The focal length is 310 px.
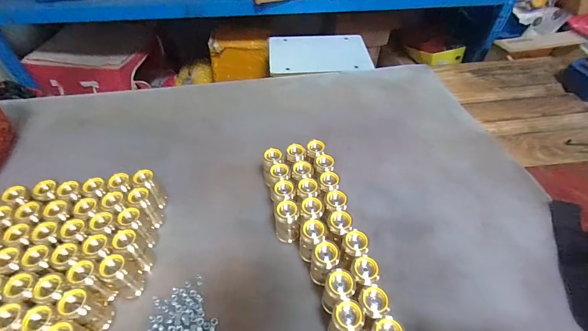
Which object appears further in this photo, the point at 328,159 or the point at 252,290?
the point at 328,159

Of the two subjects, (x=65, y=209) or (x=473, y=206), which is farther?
(x=473, y=206)

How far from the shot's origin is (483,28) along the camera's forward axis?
52.97 inches

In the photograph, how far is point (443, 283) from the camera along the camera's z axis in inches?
15.08

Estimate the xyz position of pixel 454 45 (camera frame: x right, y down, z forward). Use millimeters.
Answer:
(768, -575, 1463)

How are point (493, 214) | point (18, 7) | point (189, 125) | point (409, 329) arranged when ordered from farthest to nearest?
point (18, 7)
point (189, 125)
point (493, 214)
point (409, 329)

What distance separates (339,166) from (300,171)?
0.114 meters

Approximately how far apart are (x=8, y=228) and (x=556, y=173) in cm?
78.7

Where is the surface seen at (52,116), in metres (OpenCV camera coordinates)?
(-0.474, -0.096, 0.600)

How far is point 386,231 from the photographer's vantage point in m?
0.432

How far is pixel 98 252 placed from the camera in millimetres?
352

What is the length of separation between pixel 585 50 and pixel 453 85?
2.834 feet

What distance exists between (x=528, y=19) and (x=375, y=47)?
26.31 inches

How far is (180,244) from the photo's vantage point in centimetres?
42.9

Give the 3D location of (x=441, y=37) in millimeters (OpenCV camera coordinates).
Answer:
(718, -622, 1491)

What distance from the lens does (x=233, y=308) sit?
1.214 feet

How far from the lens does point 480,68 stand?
2.393 ft

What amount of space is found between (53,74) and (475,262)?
1530 mm

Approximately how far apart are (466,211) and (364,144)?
0.193m

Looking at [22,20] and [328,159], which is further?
[22,20]

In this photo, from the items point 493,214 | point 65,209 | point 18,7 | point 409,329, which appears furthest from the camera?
point 18,7

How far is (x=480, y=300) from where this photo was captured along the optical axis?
0.365 meters

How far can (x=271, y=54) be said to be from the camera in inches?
40.40
